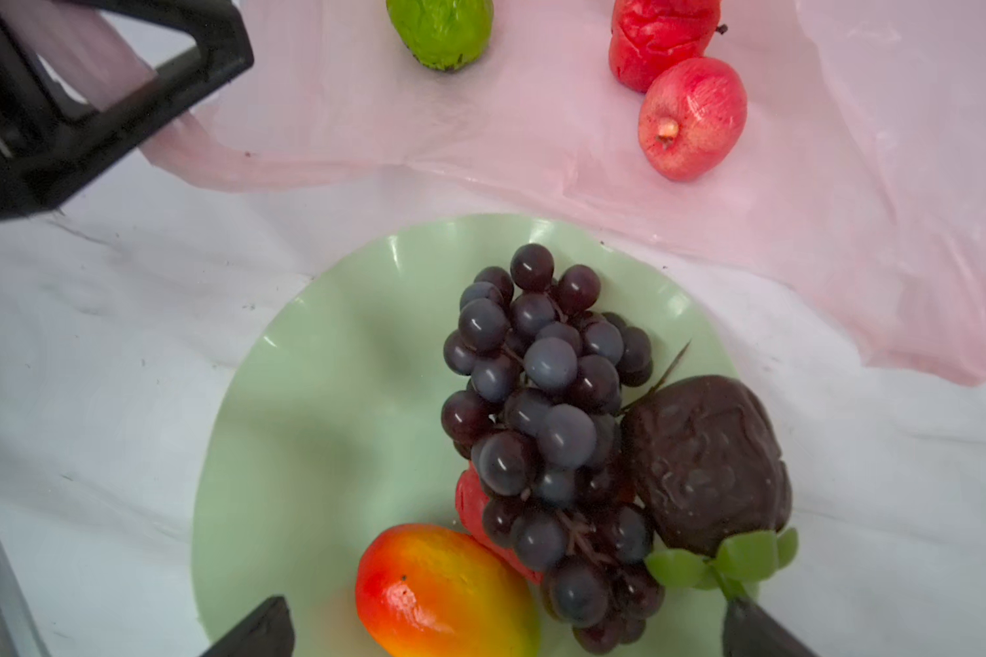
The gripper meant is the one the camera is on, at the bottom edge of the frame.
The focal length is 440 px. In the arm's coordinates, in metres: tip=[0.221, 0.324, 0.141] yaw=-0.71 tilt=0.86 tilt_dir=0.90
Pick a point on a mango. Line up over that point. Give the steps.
Mango: at (445, 606)
Going straight down, the gripper lands at: (507, 597)
Gap right in the picture ≈ -0.024 m
Gap up in the picture ≈ -0.002 m
Picture right, in the arm's axes = (cos(yaw), sin(yaw)) = (cos(-0.71), sin(-0.71)) = (0.758, -0.652)
Picture up, in the arm's axes = (-sin(yaw), cos(yaw)) = (0.652, 0.758)
Move = gap right × picture right + gap up × picture up = -0.024 × (0.758, -0.652) + (-0.002) × (0.652, 0.758) = (-0.019, 0.014) m
Goal = tip + move = (0.221, 0.324) + (-0.019, 0.014) = (0.202, 0.338) m
Length of the move = √((-0.019)² + 0.014²) = 0.024 m
Already lined up (within 0.02 m)? 0.024 ≥ 0.02, so no
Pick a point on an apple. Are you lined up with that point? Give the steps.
Apple: at (694, 115)
Going straight down, the gripper lands at: (507, 597)
Gap right in the picture ≈ 0.105 m
Gap up in the picture ≈ 0.226 m
Picture right, in the arm's axes = (cos(yaw), sin(yaw)) = (cos(-0.71), sin(-0.71)) = (0.758, -0.652)
Picture up, in the arm's axes = (-sin(yaw), cos(yaw)) = (0.652, 0.758)
Move = gap right × picture right + gap up × picture up = 0.105 × (0.758, -0.652) + 0.226 × (0.652, 0.758) = (0.227, 0.103) m
Goal = tip + move = (0.221, 0.324) + (0.227, 0.103) = (0.448, 0.427) m
Length of the move = √(0.227² + 0.103²) = 0.249 m
Lined up (within 0.02 m)? 0.249 ≥ 0.02, so no
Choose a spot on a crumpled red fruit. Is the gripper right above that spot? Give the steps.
Crumpled red fruit: at (653, 33)
Going straight down, the gripper lands at: (507, 597)
Gap right in the picture ≈ 0.092 m
Gap up in the picture ≈ 0.294 m
Picture right, in the arm's axes = (cos(yaw), sin(yaw)) = (cos(-0.71), sin(-0.71)) = (0.758, -0.652)
Picture up, in the arm's axes = (-sin(yaw), cos(yaw)) = (0.652, 0.758)
Move = gap right × picture right + gap up × picture up = 0.092 × (0.758, -0.652) + 0.294 × (0.652, 0.758) = (0.261, 0.163) m
Goal = tip + move = (0.221, 0.324) + (0.261, 0.163) = (0.482, 0.487) m
Length of the move = √(0.261² + 0.163²) = 0.308 m
Lined up (within 0.02 m)? 0.308 ≥ 0.02, so no
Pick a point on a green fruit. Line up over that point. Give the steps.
Green fruit: at (438, 30)
Going straight down, the gripper lands at: (507, 597)
Gap right in the picture ≈ -0.044 m
Gap up in the picture ≈ 0.323 m
Picture right, in the arm's axes = (cos(yaw), sin(yaw)) = (cos(-0.71), sin(-0.71)) = (0.758, -0.652)
Picture up, in the arm's axes = (-sin(yaw), cos(yaw)) = (0.652, 0.758)
Move = gap right × picture right + gap up × picture up = -0.044 × (0.758, -0.652) + 0.323 × (0.652, 0.758) = (0.177, 0.274) m
Goal = tip + move = (0.221, 0.324) + (0.177, 0.274) = (0.398, 0.598) m
Length of the move = √(0.177² + 0.274²) = 0.326 m
Already lined up (within 0.02 m)? 0.326 ≥ 0.02, so no
